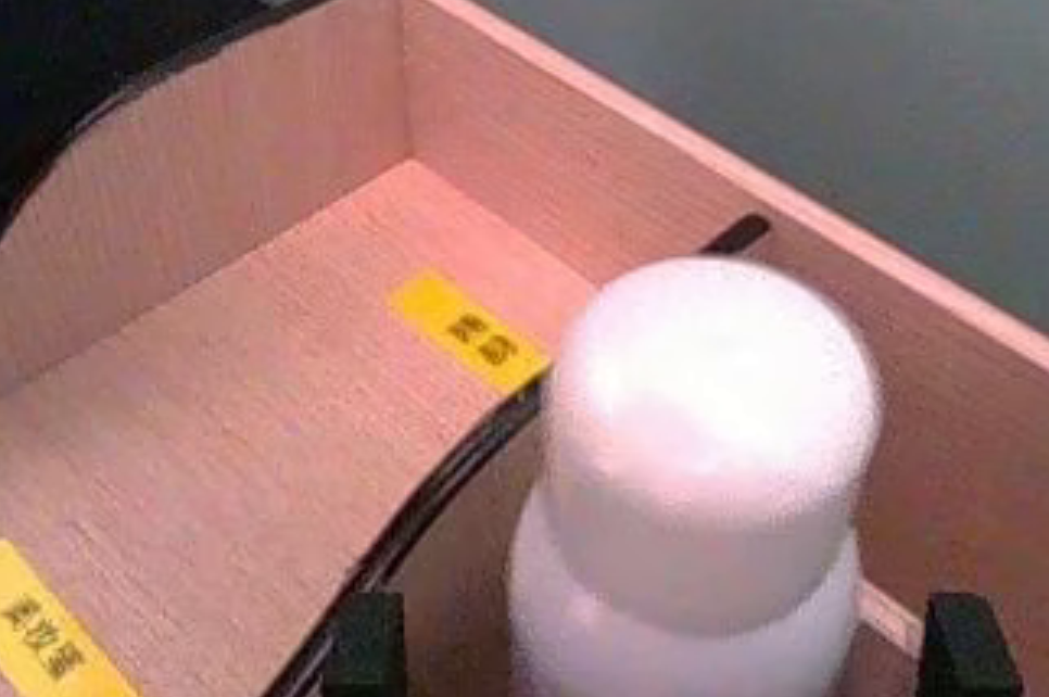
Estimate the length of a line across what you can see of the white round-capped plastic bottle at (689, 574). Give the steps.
Physical span ≈ 4.1 cm
Edge pixels: (514, 554), (854, 594)
Apparent span = √((854 − 514)² + (594 − 554)²) = 342 px
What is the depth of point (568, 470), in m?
0.136
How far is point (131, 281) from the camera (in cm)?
27.5
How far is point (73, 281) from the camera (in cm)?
26.4
